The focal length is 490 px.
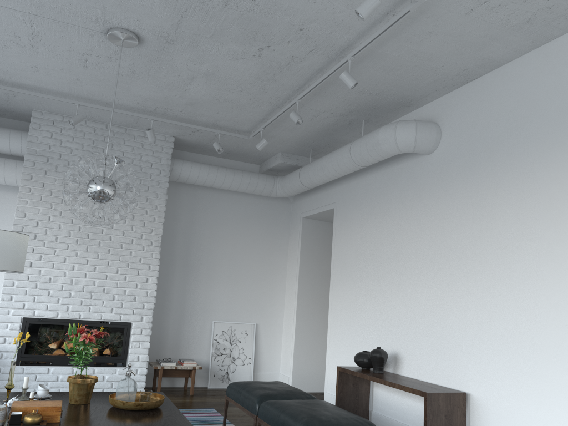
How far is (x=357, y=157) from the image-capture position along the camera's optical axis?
5.15 m

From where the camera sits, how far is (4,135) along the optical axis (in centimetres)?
569

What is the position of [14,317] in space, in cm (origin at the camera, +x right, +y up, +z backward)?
(-295, -114, -538)

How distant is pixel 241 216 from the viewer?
7.23 meters

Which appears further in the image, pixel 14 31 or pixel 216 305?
pixel 216 305

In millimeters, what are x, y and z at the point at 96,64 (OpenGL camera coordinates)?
(-1716, 1361, -4495)

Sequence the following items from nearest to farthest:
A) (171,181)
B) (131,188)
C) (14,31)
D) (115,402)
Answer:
1. (115,402)
2. (131,188)
3. (14,31)
4. (171,181)

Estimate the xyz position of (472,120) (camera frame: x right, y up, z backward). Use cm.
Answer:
(162, 80, -424)

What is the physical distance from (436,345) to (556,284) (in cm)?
128

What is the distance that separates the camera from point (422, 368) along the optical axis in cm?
439

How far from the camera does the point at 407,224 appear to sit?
191 inches

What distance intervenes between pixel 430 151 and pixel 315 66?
4.45ft

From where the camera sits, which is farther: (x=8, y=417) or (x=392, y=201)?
(x=392, y=201)

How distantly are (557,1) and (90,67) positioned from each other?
383cm

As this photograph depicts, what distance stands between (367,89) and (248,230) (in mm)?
3266

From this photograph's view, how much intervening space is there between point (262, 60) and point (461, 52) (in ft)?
5.31

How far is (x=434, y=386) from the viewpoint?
4.00 metres

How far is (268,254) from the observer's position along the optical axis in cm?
732

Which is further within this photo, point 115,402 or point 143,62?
point 143,62

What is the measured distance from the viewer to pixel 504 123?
3903 mm

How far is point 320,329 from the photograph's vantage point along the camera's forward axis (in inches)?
278

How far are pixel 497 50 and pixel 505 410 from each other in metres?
2.68

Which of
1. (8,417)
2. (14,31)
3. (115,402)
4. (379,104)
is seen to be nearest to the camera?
(8,417)
